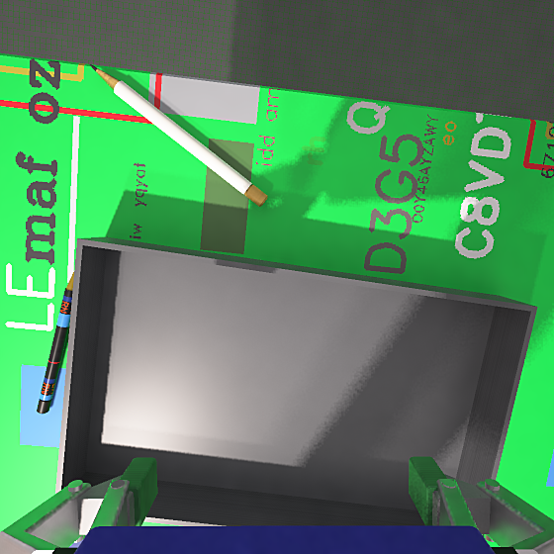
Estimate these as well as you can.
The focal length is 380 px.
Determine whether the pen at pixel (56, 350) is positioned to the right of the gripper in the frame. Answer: no
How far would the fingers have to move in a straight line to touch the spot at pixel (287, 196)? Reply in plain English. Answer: The spot at pixel (287, 196) lies roughly 166 mm from the fingertips.
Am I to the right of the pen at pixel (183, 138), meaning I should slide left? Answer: yes
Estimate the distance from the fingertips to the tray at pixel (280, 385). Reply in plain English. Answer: Distance from the fingertips to the tray: 112 mm.
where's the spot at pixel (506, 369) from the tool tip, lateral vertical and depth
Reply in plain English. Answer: In the end effector's own frame, reaching the spot at pixel (506, 369) takes a move of 143 mm right, 14 mm up and 92 mm forward.
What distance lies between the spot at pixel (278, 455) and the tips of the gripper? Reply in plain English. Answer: Distance from the fingertips to the spot at pixel (278, 455): 127 mm.
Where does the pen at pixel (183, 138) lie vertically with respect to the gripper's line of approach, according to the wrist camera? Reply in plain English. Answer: Relative to where the jaws point in the wrist view, the pen at pixel (183, 138) is 159 mm up.
